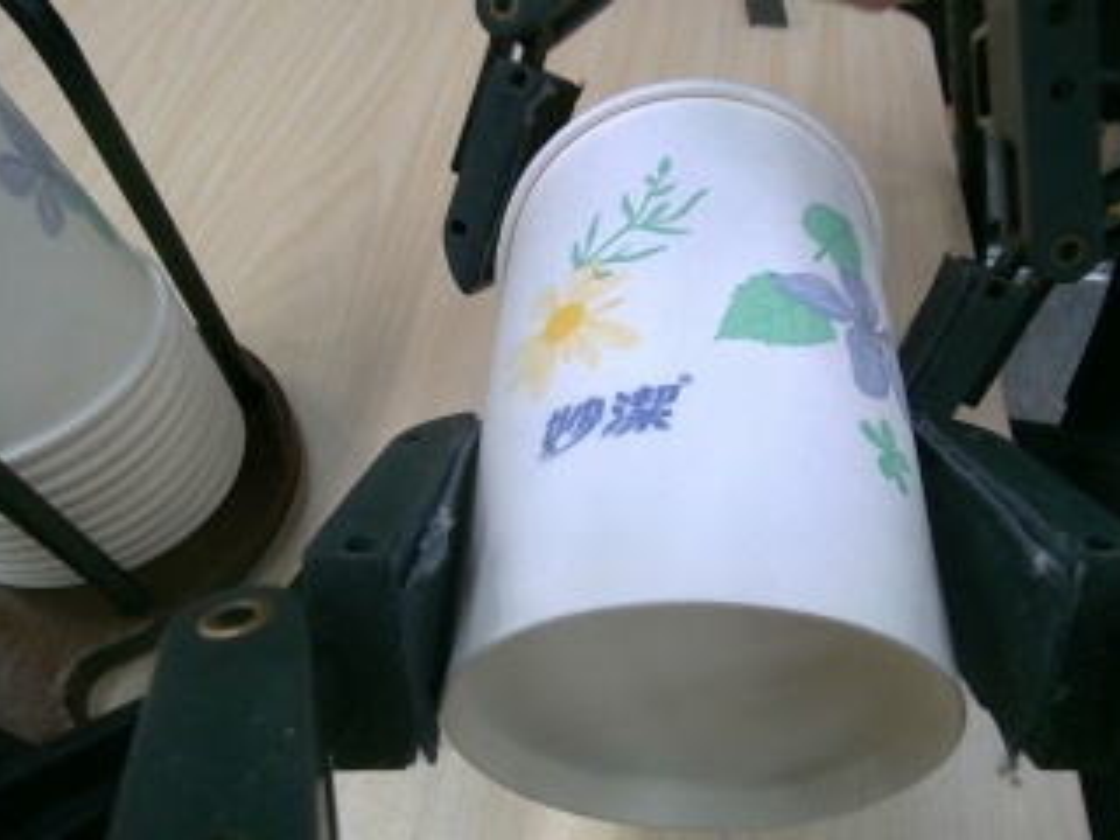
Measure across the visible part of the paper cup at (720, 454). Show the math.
Actual size ≈ 4.6 cm
Endpoints: (479, 497), (906, 422)
Apparent size = √((906 - 479)² + (497 - 422)²) = 434 px
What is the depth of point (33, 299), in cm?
13.6
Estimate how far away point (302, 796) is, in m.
0.048
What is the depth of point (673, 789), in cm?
8.7
